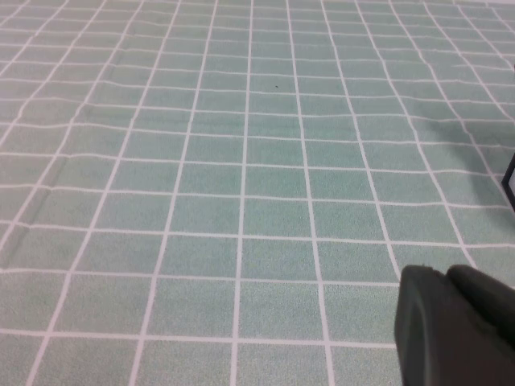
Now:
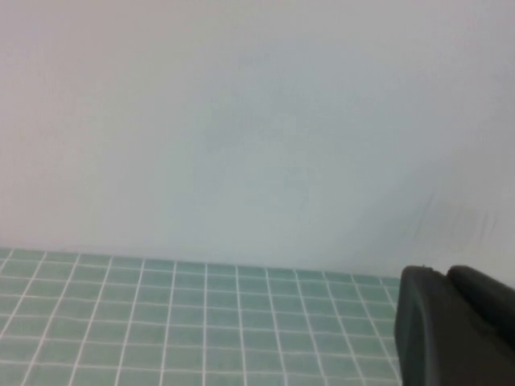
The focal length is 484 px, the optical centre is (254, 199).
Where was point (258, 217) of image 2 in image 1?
out of view
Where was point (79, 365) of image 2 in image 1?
[166, 46]
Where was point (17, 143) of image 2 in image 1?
out of view
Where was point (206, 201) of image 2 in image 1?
out of view
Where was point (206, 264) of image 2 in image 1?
out of view
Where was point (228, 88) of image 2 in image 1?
out of view
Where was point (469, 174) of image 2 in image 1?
out of view
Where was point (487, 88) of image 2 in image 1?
out of view
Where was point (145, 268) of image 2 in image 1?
out of view
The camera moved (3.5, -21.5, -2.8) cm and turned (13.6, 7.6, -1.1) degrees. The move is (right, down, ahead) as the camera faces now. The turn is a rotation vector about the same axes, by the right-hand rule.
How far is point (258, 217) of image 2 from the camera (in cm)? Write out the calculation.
Same point in image 1: out of view, so can't triangulate
Depth by eye ≈ 68.0 cm
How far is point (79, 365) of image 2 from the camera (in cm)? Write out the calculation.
Same point in image 1: (166, 46)
Lens distortion: small
Without the rotation = (166, 46) rotated by (-13.6, -7.6, 1.1) degrees = (105, 161)
Disparity in y = 161 - 365 = -204 px
Pixels from centre = 161 - 199 = -38 px
Depth = (focal length * move down - pixels from centre * move ahead) / disparity = (484 * (-21.5) - (-38) * (-2.8)) / (-204) = (-10406 - 106.4) / (-204) = -10512.4 / (-204) = 51.5 cm
